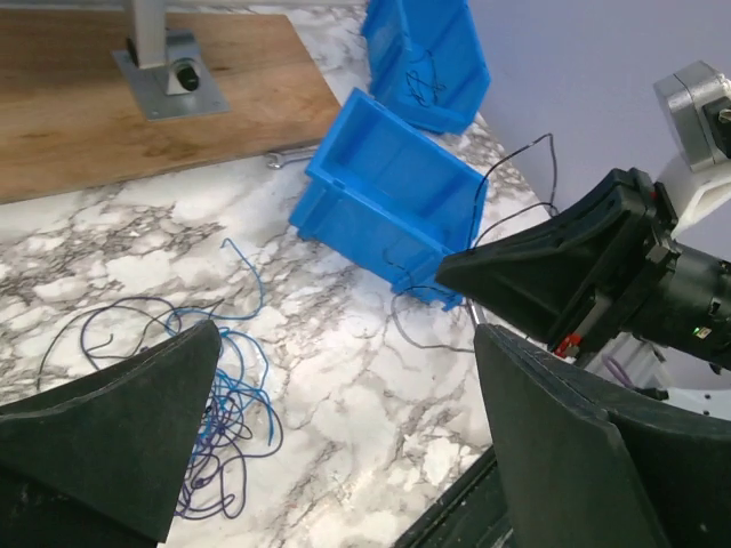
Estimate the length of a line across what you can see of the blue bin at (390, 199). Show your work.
Physical span ≈ 17.3 cm
Edge pixels: (364, 267), (436, 145)
Span in pixels = √((436 - 364)² + (267 - 145)²) = 142 px
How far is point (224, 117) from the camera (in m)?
0.54
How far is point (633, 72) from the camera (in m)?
0.66
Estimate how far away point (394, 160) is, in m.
0.58
